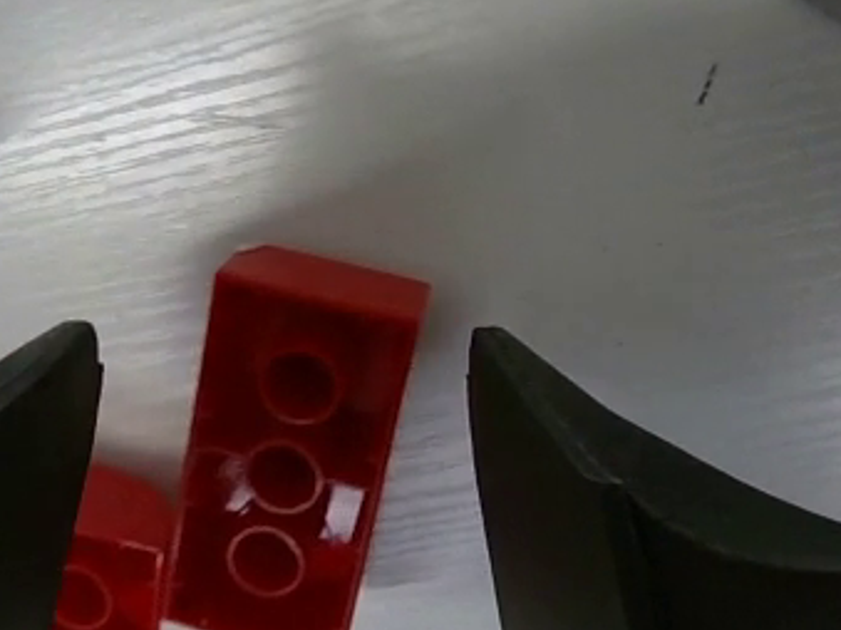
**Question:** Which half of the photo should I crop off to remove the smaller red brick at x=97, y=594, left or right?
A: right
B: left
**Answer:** B

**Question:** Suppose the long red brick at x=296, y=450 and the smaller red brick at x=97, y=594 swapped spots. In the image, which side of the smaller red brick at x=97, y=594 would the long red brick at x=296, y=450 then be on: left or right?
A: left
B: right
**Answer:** A

